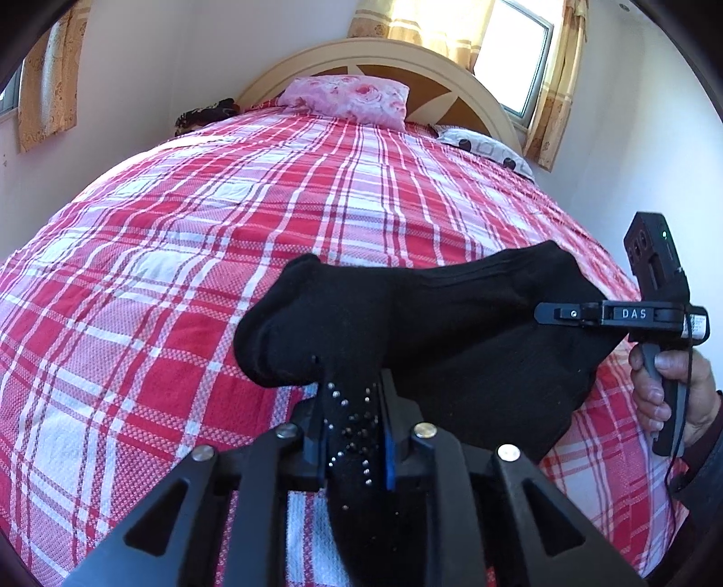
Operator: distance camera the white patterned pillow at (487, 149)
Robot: 110.5cm
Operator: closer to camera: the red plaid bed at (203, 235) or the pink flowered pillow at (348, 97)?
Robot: the red plaid bed
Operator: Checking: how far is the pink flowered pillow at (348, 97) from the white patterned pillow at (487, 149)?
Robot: 73.2cm
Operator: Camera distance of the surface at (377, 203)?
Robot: 33.1cm
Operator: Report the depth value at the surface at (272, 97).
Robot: 118.1cm
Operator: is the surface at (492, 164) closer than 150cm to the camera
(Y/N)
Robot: Y
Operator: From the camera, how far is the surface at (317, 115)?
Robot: 90.4cm
